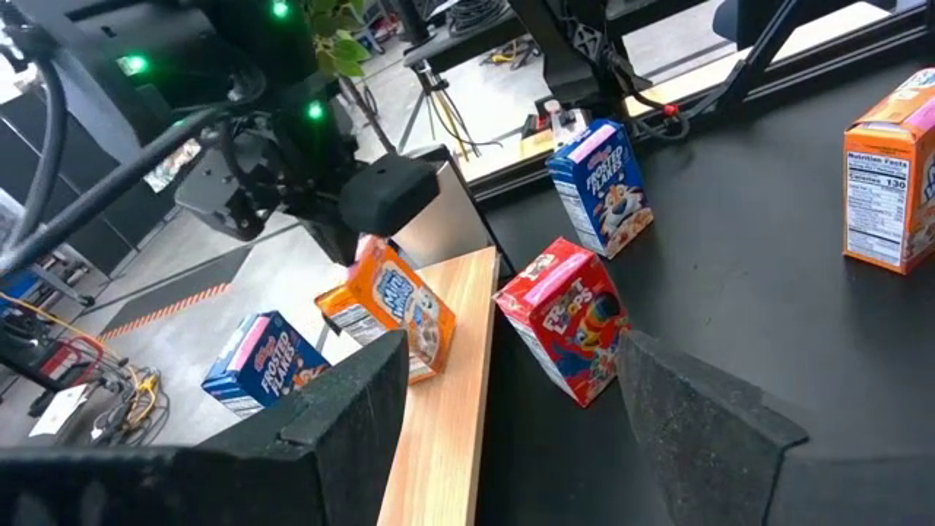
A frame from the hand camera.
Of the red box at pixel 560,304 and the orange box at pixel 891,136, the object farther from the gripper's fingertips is the orange box.
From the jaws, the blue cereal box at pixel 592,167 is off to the right as seen in the photo.
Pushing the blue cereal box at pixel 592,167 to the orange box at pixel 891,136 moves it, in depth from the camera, closer
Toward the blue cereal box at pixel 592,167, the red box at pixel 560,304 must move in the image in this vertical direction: up.
